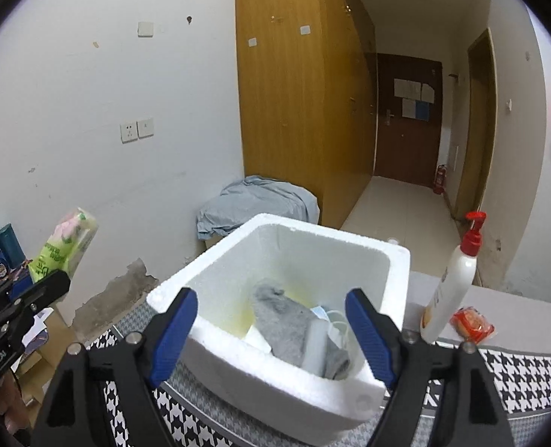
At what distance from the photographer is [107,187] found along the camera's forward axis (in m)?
0.81

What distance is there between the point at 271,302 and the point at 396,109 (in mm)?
3712

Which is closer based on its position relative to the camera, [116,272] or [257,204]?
[116,272]

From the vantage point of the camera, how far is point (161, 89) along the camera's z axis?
89.0 centimetres

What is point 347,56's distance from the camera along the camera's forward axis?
1372 millimetres

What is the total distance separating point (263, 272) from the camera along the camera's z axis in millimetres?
278

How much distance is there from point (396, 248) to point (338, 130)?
1449mm

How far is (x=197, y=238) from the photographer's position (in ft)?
4.49

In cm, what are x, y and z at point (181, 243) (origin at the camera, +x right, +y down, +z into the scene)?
(-54.9, 11.8, 126.6)

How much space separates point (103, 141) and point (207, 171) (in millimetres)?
670

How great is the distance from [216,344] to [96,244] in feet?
3.36

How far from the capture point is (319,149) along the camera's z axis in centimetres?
127.9

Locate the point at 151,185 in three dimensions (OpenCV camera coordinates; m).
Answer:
(-0.611, -0.193, 1.007)

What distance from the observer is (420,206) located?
2.49m

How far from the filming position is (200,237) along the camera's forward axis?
4.085ft

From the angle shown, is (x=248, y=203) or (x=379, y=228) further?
(x=379, y=228)

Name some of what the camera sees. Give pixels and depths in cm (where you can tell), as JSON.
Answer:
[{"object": "foam box", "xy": [398, 254], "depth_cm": 19.9}, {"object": "face mask", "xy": [327, 315], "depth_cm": 26.9}, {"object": "blue-grey cloth", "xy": [259, 207], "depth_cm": 126.1}, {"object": "red packet", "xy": [471, 323]}, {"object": "white roll", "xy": [317, 343], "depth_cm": 22.3}, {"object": "houndstooth cloth", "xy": [518, 371]}]

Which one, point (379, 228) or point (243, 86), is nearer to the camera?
point (243, 86)
